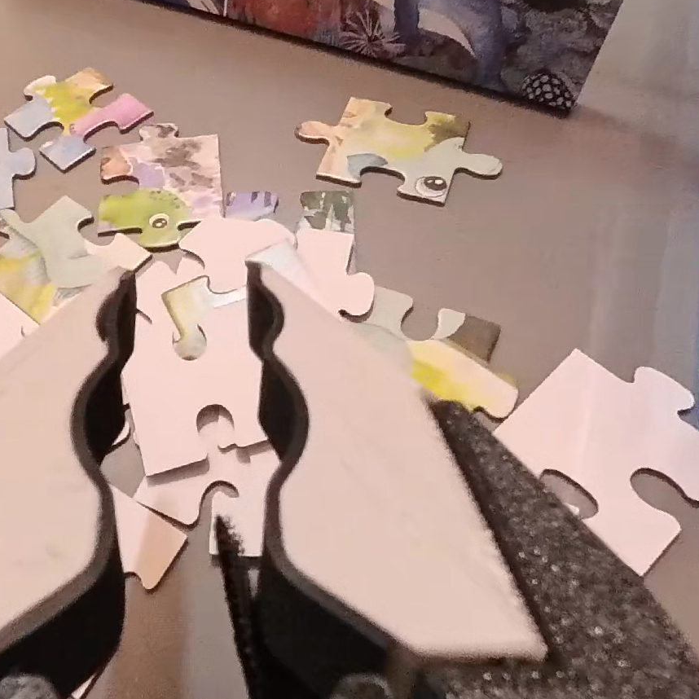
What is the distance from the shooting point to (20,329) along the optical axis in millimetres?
200

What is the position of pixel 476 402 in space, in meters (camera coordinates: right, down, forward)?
(0.034, 0.015, 0.204)

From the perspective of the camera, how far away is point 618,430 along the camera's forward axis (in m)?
0.203

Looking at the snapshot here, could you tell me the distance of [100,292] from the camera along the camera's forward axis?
114 millimetres

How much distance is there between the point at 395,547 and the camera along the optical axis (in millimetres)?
76

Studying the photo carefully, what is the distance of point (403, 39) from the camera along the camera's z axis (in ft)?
0.894

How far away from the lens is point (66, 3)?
0.296 m

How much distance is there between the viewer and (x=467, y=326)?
217mm

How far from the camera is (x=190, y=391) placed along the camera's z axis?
191 mm

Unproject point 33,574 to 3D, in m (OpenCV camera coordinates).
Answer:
(-0.034, 0.024, 0.065)

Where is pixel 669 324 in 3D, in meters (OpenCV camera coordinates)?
(0.092, -0.008, 0.224)

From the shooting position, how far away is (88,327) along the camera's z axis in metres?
0.104
